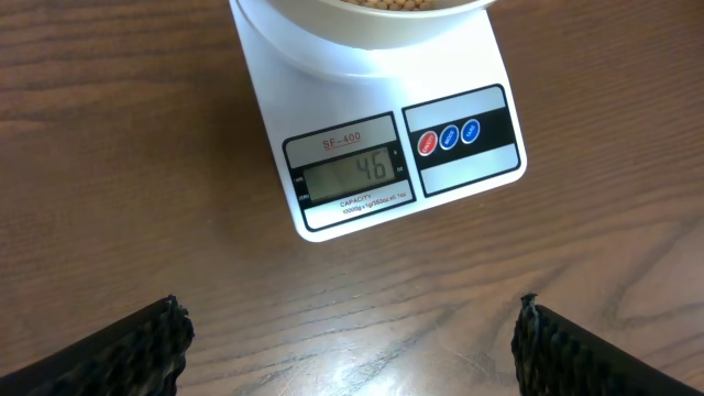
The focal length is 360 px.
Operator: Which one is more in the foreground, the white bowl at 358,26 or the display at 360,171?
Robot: white bowl
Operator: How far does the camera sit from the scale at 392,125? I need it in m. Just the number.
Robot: 0.210
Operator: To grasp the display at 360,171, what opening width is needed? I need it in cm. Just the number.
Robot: 2.0
